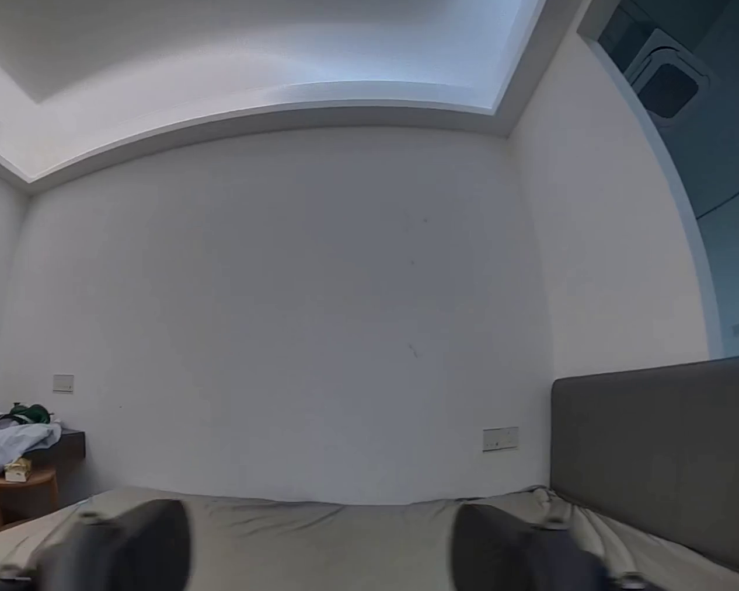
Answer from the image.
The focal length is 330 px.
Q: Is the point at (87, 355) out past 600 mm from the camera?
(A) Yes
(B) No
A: (A) Yes
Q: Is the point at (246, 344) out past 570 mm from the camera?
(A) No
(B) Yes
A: (B) Yes
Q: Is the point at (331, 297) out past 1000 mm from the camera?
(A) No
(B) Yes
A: (B) Yes
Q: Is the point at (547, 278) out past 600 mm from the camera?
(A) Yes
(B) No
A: (A) Yes
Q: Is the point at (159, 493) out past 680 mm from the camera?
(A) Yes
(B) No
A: (A) Yes
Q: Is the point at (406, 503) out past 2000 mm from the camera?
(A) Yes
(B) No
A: (B) No
